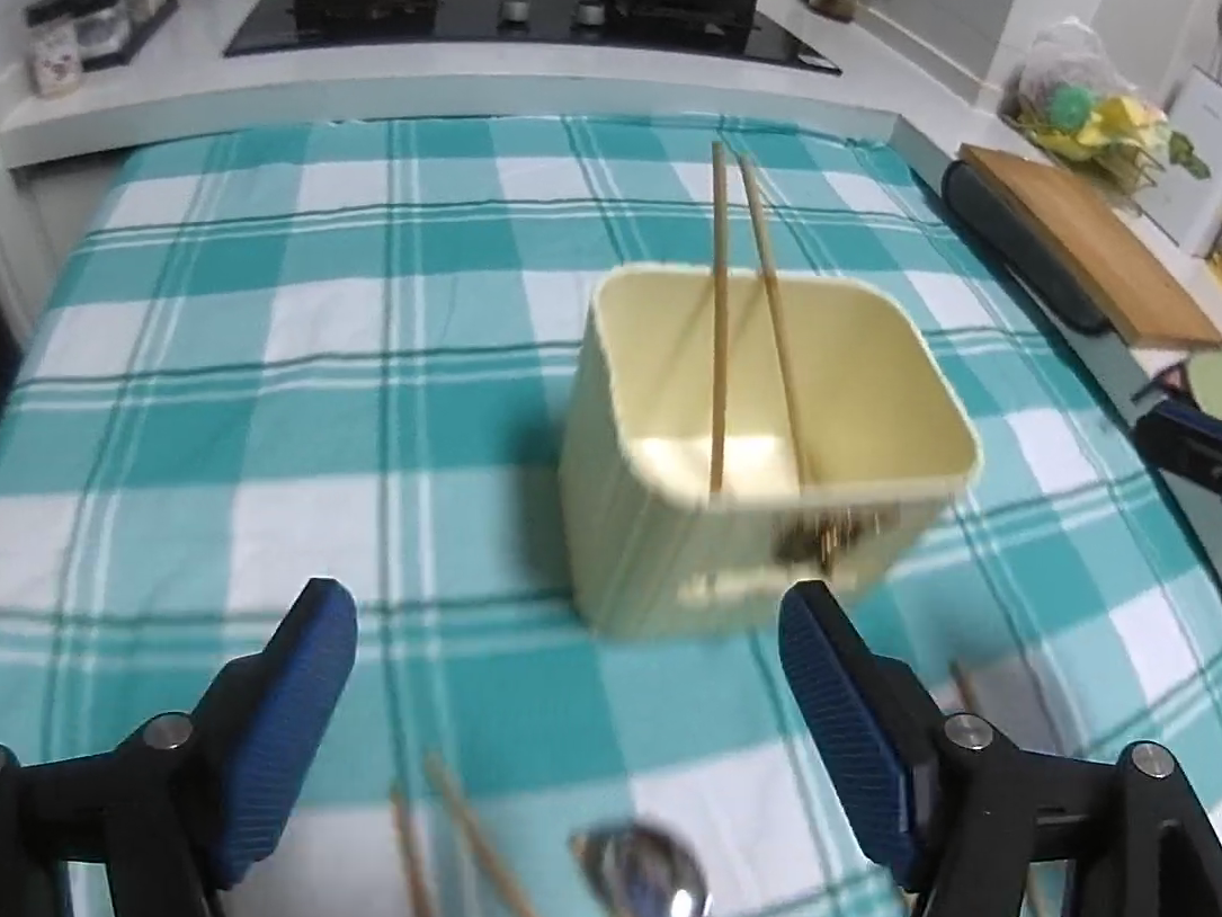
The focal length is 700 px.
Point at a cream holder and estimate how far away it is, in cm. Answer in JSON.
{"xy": [749, 452], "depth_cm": 39.8}
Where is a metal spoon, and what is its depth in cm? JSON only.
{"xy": [660, 892], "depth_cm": 22.5}
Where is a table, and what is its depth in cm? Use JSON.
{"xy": [231, 363], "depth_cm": 40.6}
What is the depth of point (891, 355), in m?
0.319
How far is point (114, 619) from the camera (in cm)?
28.4
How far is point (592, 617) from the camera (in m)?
0.315
